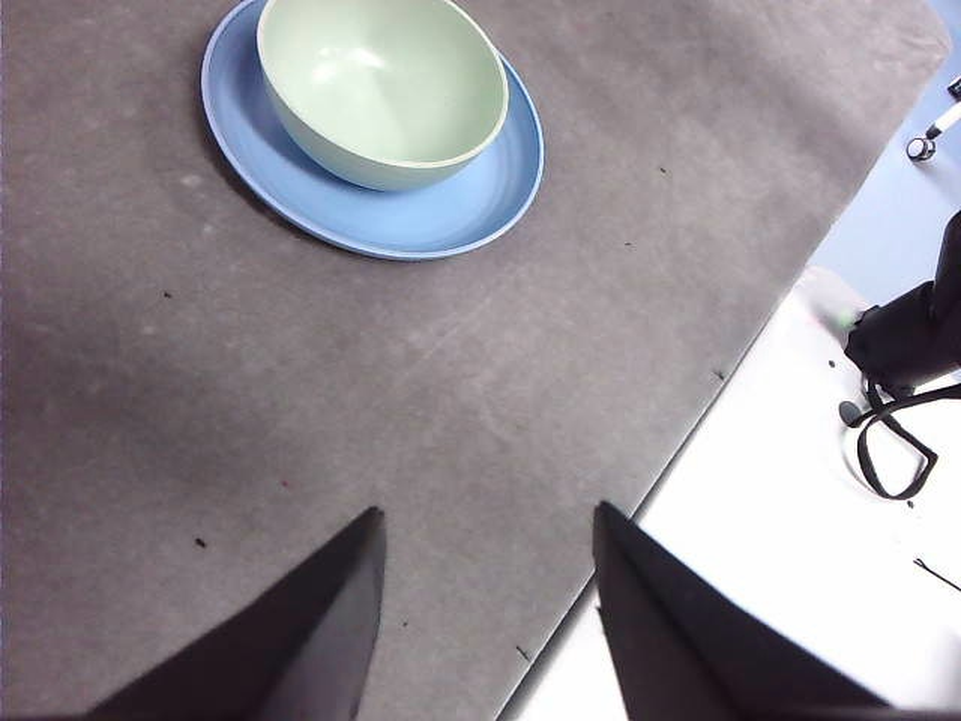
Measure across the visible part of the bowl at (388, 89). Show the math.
True size: about 13.7 cm
Edge pixels: (269, 95), (508, 95)
Size in the image = 508 - 269 = 239 px
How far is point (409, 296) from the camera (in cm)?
38.9
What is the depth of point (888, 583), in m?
0.432
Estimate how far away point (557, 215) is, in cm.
45.4
